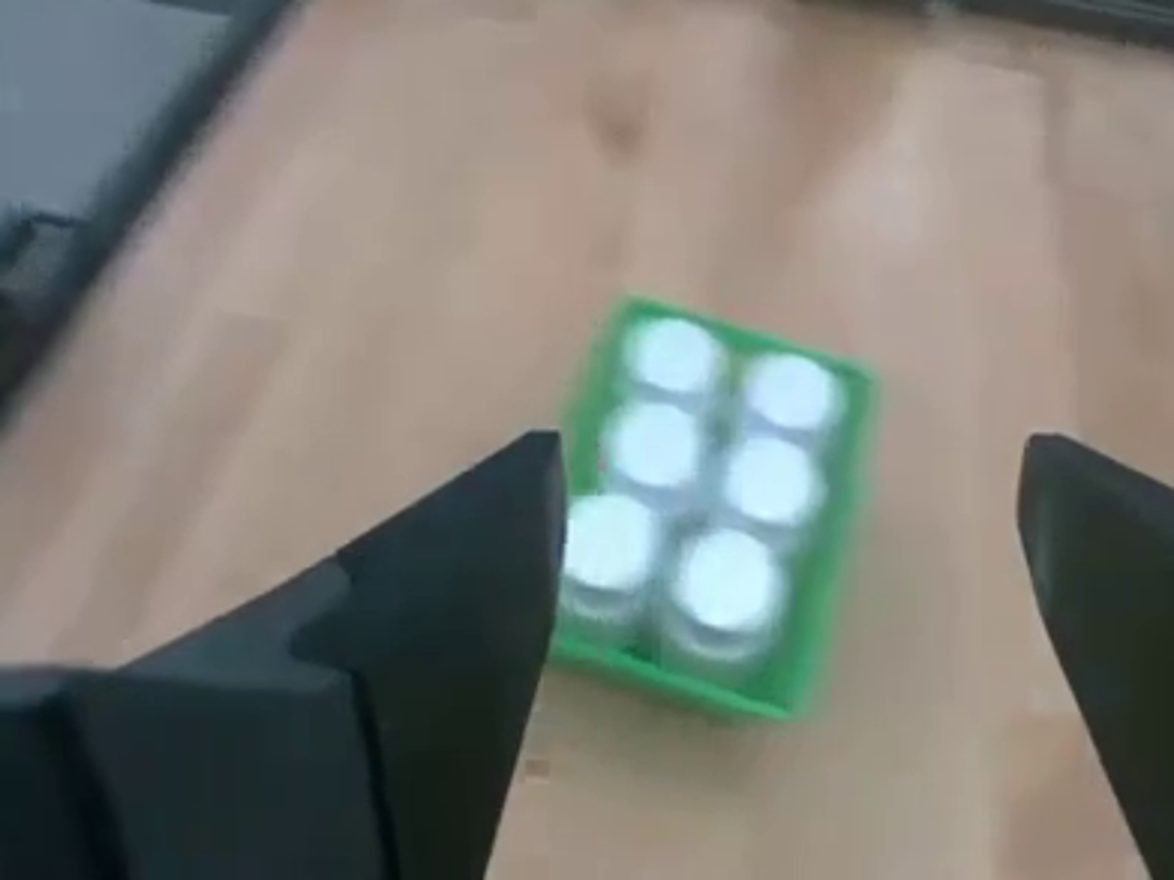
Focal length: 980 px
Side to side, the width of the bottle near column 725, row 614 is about 40 millimetres.
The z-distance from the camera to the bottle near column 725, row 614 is 320 millimetres.
